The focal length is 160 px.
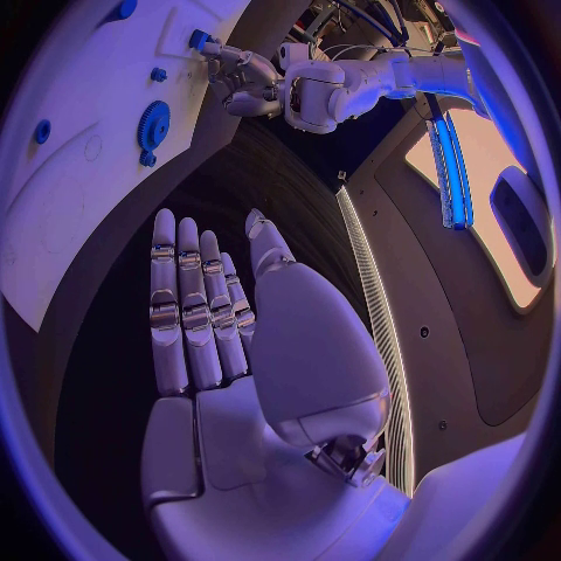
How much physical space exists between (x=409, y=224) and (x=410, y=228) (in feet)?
0.147

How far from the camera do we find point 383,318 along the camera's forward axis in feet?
4.940

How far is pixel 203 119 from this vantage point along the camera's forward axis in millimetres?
284

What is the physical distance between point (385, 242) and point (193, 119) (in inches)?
87.07

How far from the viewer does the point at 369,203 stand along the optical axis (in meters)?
2.118

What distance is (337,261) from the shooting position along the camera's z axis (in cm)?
158.1

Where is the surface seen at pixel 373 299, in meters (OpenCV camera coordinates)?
(1.180, 0.191, 1.688)

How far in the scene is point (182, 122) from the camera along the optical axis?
0.207 metres

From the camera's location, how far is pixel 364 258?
1.976 meters

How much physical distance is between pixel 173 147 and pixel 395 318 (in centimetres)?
198.2

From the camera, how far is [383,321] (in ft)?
4.903

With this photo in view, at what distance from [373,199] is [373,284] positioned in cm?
116.0

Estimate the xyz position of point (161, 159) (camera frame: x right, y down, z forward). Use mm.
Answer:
(-212, -179, 210)

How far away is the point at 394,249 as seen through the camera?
160.8 centimetres

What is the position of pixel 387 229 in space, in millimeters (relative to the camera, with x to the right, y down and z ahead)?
(1494, -546, 1757)

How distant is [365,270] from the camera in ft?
6.252

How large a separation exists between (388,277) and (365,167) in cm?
185.3
